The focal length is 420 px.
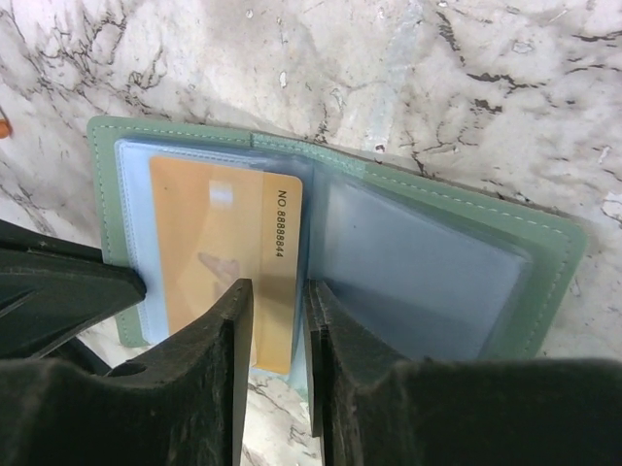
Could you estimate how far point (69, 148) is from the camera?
222 millimetres

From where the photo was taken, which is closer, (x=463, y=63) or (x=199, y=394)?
(x=199, y=394)

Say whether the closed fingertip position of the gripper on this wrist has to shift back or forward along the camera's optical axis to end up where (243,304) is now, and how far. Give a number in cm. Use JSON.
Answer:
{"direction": "back", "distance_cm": 2.7}

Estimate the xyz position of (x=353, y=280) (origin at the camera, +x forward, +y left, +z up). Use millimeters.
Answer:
(139, -14, -15)

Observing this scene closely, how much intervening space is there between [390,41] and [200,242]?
3.62 inches

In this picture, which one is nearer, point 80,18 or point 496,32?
point 496,32

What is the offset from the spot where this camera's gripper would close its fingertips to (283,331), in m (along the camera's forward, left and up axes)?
(0.010, -0.001, -0.018)

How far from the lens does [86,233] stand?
0.242 meters

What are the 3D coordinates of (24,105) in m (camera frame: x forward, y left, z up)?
(0.235, 0.165, 0.074)

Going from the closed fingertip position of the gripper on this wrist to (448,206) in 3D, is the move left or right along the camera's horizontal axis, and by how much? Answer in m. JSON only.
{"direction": "right", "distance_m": 0.049}

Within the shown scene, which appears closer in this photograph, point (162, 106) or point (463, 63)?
point (463, 63)

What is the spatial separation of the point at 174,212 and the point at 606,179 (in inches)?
5.08

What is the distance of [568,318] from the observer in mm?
111

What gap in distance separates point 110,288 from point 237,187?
70 mm

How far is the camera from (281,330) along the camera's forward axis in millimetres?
159

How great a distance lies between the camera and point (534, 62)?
0.320 feet

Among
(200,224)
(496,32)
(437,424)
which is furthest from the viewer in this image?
(200,224)

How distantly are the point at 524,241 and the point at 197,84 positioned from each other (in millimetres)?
123

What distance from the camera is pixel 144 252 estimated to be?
165mm

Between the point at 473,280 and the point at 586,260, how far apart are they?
2.7 centimetres

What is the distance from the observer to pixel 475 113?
10.8 cm

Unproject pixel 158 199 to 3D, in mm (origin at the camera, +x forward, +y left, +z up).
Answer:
(151, 55, 12)

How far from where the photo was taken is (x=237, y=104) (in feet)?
0.489

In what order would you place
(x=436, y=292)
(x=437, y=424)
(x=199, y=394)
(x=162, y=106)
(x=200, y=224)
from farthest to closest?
(x=162, y=106) > (x=200, y=224) > (x=436, y=292) > (x=199, y=394) > (x=437, y=424)

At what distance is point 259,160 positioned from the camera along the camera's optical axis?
136 millimetres

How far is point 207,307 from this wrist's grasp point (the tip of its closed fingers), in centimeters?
3.7
